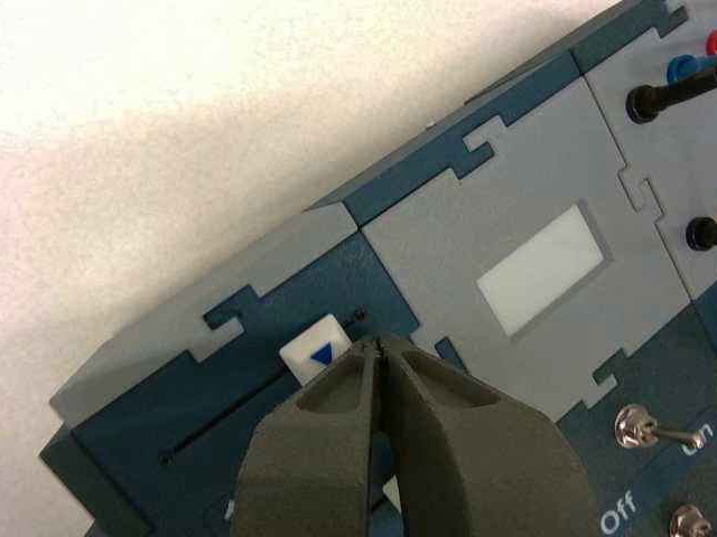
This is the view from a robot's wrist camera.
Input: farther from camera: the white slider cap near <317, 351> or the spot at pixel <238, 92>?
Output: the spot at pixel <238, 92>
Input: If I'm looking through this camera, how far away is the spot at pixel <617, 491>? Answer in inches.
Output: 7.3 in
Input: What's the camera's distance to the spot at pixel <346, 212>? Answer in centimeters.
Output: 14.9 cm
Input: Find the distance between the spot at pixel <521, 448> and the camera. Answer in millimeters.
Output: 74 mm
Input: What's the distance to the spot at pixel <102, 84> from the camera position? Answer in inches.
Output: 8.0 in
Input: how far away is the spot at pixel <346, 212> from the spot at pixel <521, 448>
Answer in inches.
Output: 3.6 in
